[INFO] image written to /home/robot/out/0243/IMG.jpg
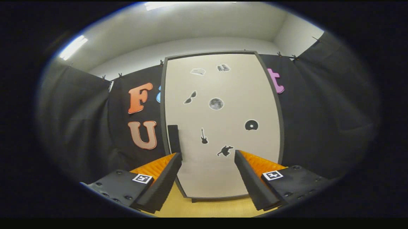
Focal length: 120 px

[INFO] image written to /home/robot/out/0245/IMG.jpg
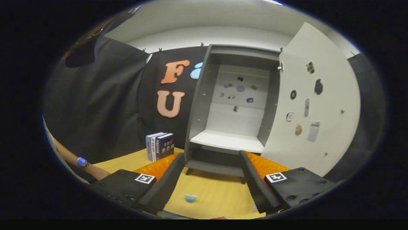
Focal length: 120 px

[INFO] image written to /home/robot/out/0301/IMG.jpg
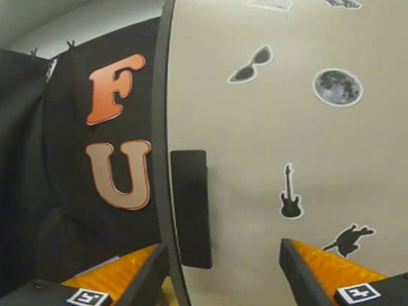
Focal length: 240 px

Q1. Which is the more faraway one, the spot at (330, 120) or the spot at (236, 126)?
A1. spot at (236, 126)

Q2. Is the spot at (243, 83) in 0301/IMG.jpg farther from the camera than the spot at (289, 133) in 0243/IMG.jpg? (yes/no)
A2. no

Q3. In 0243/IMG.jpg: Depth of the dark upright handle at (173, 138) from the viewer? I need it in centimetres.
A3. 35.8

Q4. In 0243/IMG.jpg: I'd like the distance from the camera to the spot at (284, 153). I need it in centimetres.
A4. 75.7

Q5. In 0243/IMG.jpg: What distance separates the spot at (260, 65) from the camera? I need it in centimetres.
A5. 39.0

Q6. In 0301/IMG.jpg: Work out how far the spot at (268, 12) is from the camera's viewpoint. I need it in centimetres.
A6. 26.9

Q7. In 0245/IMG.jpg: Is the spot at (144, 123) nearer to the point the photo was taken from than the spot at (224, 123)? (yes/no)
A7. no

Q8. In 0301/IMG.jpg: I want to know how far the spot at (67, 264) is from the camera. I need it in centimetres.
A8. 88.2

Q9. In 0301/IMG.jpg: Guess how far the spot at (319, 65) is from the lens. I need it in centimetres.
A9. 24.5

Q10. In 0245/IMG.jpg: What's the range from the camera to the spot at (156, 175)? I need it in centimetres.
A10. 9.0

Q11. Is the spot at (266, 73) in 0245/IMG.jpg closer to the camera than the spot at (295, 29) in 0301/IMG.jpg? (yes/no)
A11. no

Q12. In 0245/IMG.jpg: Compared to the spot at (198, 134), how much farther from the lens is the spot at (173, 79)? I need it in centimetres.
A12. 36.5

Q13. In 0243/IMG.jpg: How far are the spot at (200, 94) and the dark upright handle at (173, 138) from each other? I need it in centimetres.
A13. 18.9

